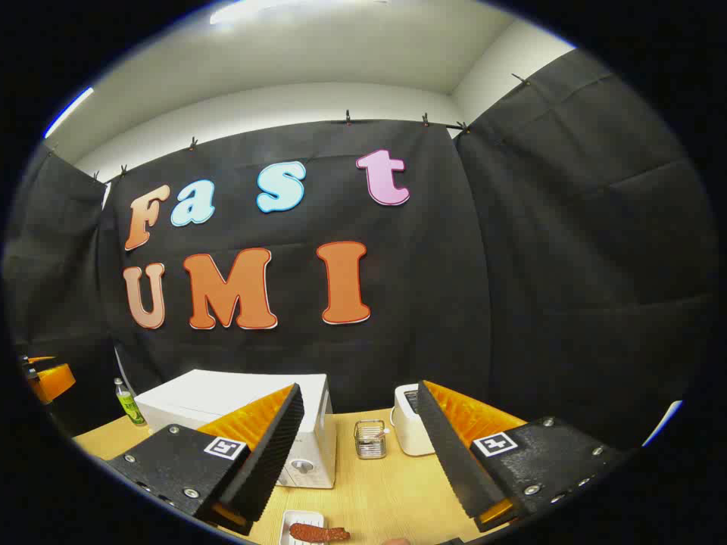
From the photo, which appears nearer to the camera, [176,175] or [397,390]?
[397,390]

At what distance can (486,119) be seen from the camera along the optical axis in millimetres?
760

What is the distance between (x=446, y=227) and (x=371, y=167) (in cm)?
38.3

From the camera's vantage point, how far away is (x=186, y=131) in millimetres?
822

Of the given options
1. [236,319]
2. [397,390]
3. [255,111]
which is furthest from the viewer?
[255,111]

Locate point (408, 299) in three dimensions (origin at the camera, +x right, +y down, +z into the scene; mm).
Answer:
(152, 102, 798)

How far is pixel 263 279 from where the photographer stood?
2.475 ft

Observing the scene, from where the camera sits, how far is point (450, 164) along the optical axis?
2.927ft

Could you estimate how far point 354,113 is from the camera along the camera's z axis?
93.7 centimetres

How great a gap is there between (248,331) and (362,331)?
38.7cm

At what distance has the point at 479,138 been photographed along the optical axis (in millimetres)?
831

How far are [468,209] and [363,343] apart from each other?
0.69m

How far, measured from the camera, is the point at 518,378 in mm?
650

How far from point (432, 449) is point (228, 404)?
44.6cm

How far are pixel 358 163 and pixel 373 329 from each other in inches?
27.20

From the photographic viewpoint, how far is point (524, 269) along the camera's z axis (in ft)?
2.27

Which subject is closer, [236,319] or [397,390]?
[397,390]

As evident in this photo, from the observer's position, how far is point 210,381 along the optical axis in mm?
467

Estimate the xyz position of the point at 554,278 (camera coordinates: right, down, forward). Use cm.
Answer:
(59.0, 1.5, 57.5)

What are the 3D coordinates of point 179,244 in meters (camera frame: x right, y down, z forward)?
(-0.716, -0.128, 0.737)

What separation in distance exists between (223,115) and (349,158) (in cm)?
83.0

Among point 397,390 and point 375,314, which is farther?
point 375,314

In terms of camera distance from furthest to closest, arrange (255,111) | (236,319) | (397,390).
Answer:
(255,111)
(236,319)
(397,390)
